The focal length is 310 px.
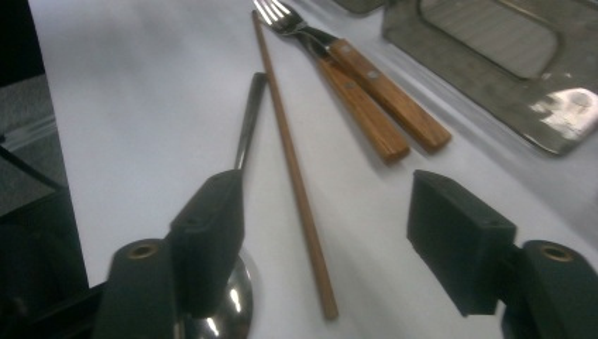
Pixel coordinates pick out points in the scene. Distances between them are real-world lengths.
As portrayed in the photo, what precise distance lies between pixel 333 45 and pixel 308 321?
167 millimetres

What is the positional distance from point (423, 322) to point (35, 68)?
1472 mm

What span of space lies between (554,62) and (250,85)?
0.174 meters

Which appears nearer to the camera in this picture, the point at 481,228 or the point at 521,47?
the point at 481,228

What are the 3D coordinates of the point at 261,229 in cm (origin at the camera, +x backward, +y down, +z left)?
(-16.2, 3.2, 1.9)

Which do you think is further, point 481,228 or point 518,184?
point 518,184

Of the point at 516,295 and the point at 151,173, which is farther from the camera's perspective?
the point at 151,173

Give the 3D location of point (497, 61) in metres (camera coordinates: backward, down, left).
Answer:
(-0.167, -0.059, -0.109)

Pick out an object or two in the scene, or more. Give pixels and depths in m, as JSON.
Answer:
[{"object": "brown chopstick", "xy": [294, 170], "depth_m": 0.178}]

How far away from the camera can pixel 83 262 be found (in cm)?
16.0

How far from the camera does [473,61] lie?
179 millimetres

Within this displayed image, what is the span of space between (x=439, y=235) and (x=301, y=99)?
149mm

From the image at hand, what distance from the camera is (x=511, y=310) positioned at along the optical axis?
6.5 cm

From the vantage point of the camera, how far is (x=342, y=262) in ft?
0.492

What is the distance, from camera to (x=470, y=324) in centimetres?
13.2

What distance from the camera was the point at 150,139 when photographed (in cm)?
20.2

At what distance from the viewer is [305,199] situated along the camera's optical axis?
0.546 ft

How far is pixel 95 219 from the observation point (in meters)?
0.173
